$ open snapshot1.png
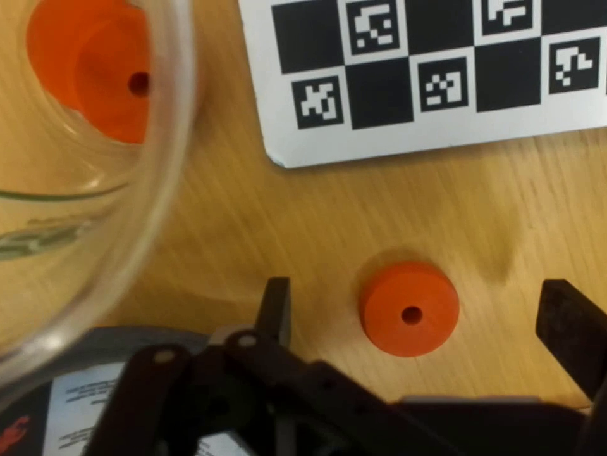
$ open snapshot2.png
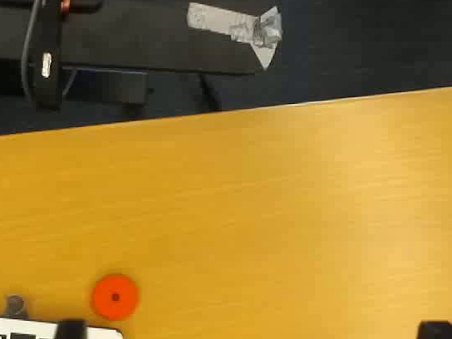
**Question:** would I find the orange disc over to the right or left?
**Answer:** left

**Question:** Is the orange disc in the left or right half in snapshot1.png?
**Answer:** right

